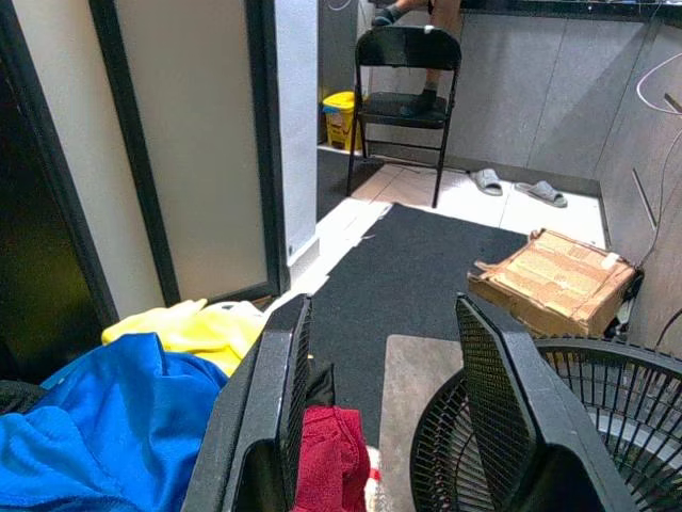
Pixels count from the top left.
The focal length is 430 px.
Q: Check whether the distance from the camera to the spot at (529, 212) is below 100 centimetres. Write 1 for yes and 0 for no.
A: 0
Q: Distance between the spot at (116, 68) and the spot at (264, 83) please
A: 30.1 centimetres
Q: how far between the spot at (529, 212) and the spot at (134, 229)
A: 137.6 centimetres
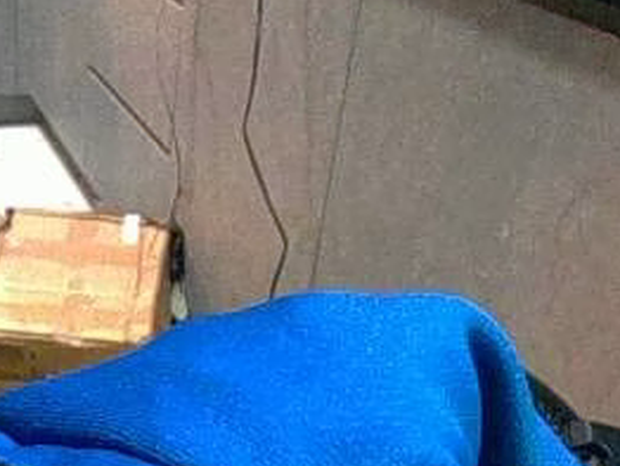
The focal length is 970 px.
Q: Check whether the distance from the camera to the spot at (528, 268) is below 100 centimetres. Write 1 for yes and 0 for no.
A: 1
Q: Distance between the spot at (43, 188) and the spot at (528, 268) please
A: 121.0 centimetres
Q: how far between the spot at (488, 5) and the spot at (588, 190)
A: 19.0 centimetres
